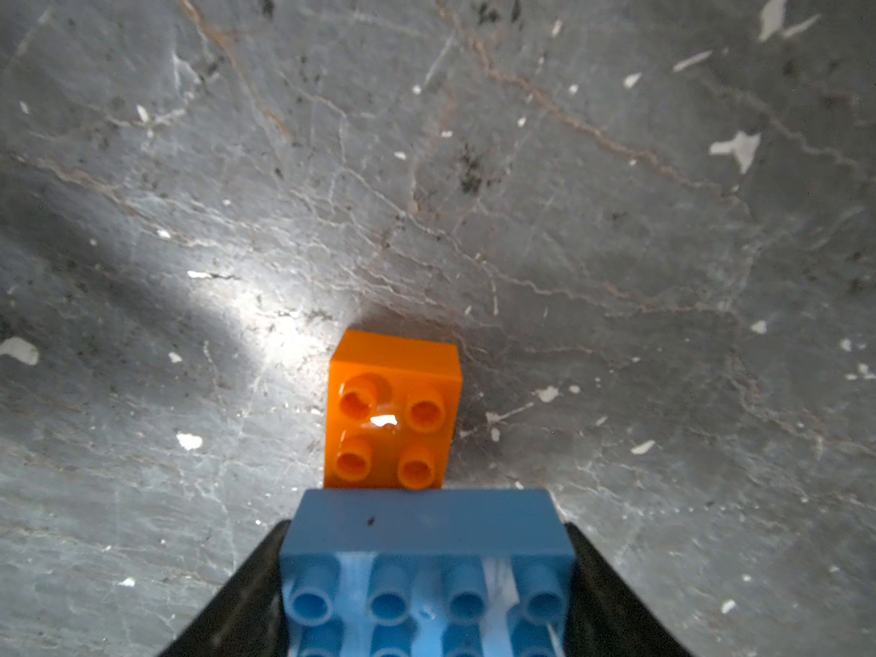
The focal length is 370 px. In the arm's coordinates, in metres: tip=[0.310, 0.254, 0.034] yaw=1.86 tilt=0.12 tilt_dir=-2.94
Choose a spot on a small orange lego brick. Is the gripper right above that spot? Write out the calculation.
Small orange lego brick: pixel (396, 379)
Going straight down, the gripper lands at: (434, 539)
Offset right in the image ~ -0.010 m
Offset up in the image ~ 0.040 m
Image right, in the arm's axes = (cos(yaw), sin(yaw)) = (cos(1.86), sin(1.86)) = (-0.285, 0.958)
Image up, in the arm's axes = (-sin(yaw), cos(yaw)) = (-0.958, -0.285)
Move = offset right * image right + offset up * image up = -0.010 * (-0.285, 0.958) + 0.040 * (-0.958, -0.285) = (-0.035, -0.021) m
New position = tip + move = (0.310, 0.254) + (-0.035, -0.021) = (0.275, 0.233) m
Distance to move = sqrt((-0.035)**2 + (-0.021)**2) = 0.041 m
Lined up (within 0.02 m)? 0.041 >= 0.02, so no
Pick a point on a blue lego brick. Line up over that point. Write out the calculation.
Blue lego brick: pixel (422, 573)
Going straight down, the gripper lands at: (434, 539)
Offset right in the image ~ -0.003 m
Offset up in the image ~ 0.009 m (measured in the arm's xy plane; from this camera angle, the point appears below the landing spot)
Image right, in the arm's axes = (cos(yaw), sin(yaw)) = (cos(1.86), sin(1.86)) = (-0.285, 0.958)
Image up, in the arm's axes = (-sin(yaw), cos(yaw)) = (-0.958, -0.285)
Move = offset right * image right + offset up * image up = -0.003 * (-0.285, 0.958) + 0.009 * (-0.958, -0.285) = (-0.008, -0.005) m
New position = tip + move = (0.310, 0.254) + (-0.008, -0.005) = (0.302, 0.249) m
Distance to move = sqrt((-0.008)**2 + (-0.005)**2) = 0.009 m
Lined up before moving (within 0.02 m)? 0.009 < 0.02, so yes
